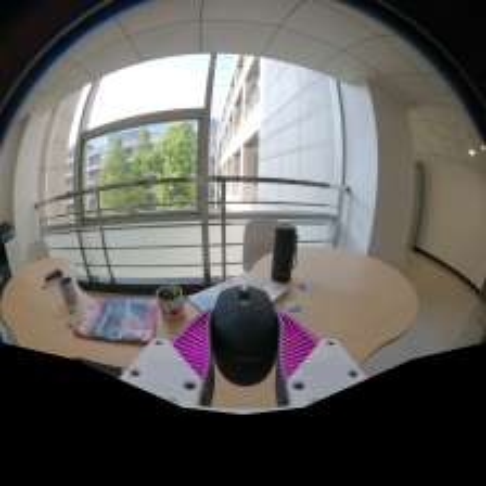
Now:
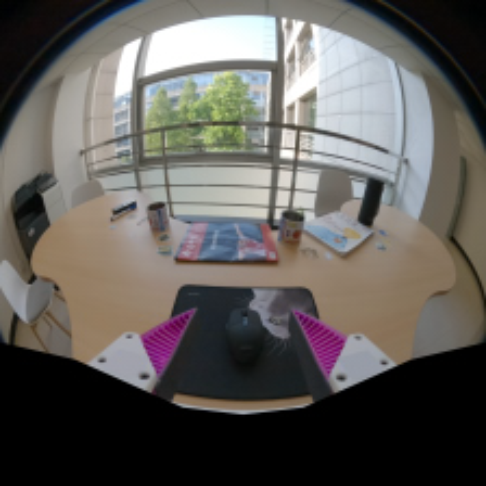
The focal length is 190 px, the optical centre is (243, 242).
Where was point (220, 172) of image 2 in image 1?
[151, 233]
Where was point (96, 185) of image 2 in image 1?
[42, 245]
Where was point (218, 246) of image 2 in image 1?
[106, 323]
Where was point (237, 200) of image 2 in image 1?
[171, 261]
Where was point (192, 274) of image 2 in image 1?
[83, 348]
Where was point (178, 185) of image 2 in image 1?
[115, 248]
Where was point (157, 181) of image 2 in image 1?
[96, 243]
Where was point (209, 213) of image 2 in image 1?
[146, 275]
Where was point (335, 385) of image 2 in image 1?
on the gripper
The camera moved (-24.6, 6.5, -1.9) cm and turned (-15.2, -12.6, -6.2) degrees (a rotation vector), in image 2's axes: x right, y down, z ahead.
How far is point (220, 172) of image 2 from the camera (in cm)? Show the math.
Same point in image 1: (151, 233)
Lens distortion: too large to triangulate
Estimated depth ≈ 180.7 cm
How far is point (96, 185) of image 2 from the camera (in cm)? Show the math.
Same point in image 1: (42, 245)
Lens distortion: too large to triangulate
Estimated depth ≈ 120.0 cm
